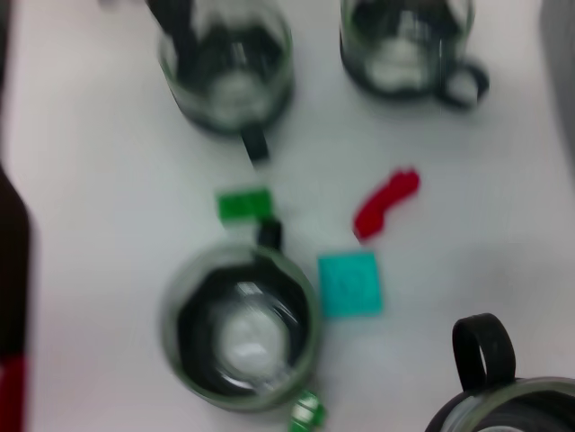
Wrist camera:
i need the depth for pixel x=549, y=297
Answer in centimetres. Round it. I'd estimate 29 centimetres.
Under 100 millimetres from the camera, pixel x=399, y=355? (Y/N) N
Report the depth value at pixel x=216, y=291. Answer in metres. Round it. Pixel x=216, y=291 sits about 0.28 metres away.
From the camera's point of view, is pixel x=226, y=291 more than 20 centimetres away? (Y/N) Y
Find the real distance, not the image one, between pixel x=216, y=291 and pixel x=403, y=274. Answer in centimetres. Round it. ~10 centimetres
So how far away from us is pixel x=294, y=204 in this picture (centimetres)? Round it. I'd estimate 32 centimetres.
